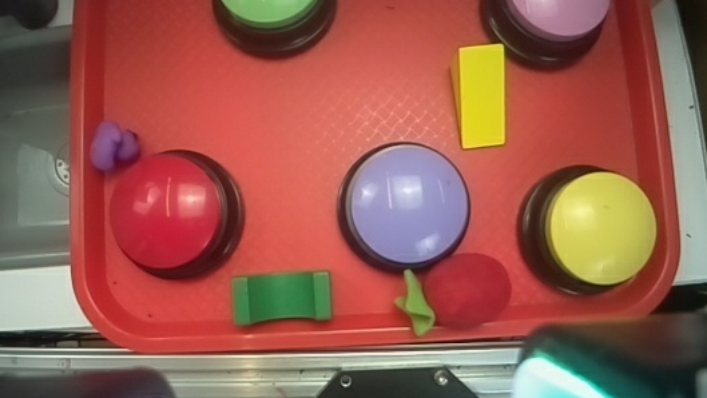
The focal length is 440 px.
Does the yellow wedge fit in 0.9 inches of space side to side? Answer: no
Which is farther out, the yellow button or the red tray? Answer: the red tray
What's the distance between the yellow button seen at [599, 229] and the yellow wedge seen at [481, 94]? Answer: 5 inches
